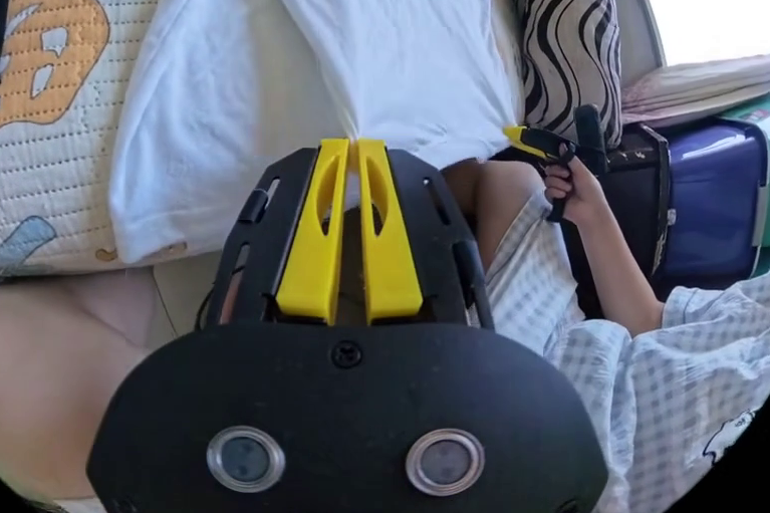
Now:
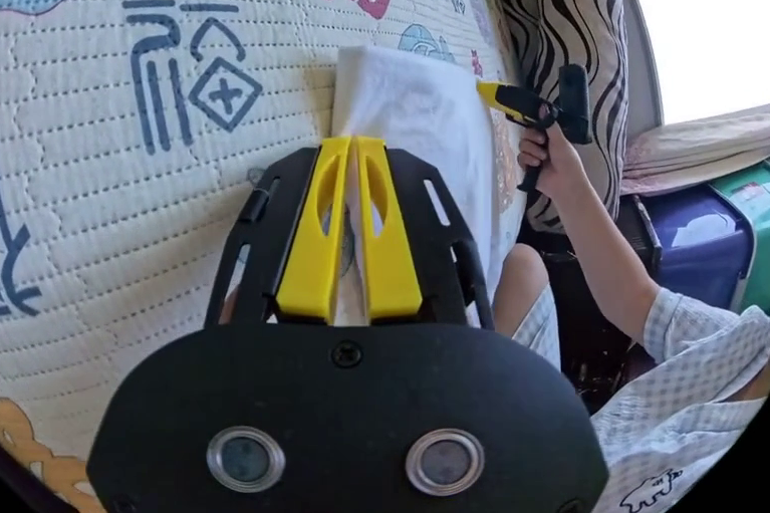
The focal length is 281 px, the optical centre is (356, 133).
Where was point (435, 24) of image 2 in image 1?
out of view
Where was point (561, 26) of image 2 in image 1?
out of view
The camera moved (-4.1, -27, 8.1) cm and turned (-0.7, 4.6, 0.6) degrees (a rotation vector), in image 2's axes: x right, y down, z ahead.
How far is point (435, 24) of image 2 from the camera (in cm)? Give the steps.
Match in image 1: out of view, so can't triangulate
Depth ≈ 32.8 cm
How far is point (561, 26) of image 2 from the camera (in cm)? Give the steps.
Match in image 1: out of view, so can't triangulate
Depth ≈ 62.5 cm
